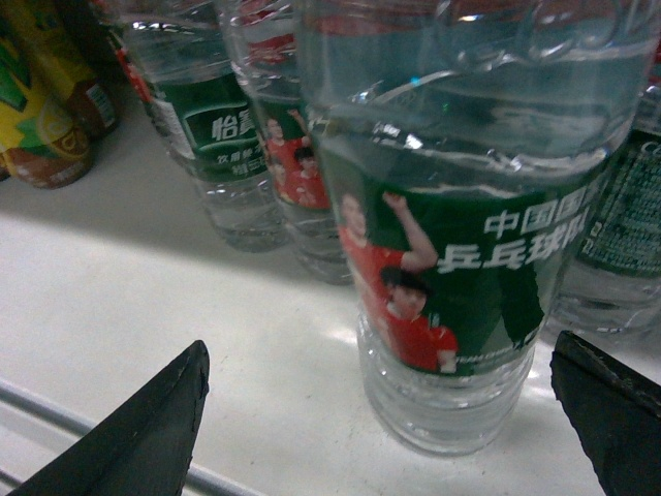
Tell me the distance between the camera and the spot at [627, 269]. In centimetres, please.
About 15.2cm.
How far into the scene is the spot at [220, 91], counting from the camera in centimetres?
About 19.2cm.
How far is the spot at [627, 269] away from the spot at [31, 429] in centimetres?
About 28.8cm.
What is the distance between the camera and the spot at [545, 205] in centimetres?
About 6.6cm.
Identify the one closer to the camera: the spot at [31, 429] or the spot at [596, 308].
The spot at [596, 308].
Check whether the spot at [637, 468] lies at a greater depth than the spot at [215, 145].
No.
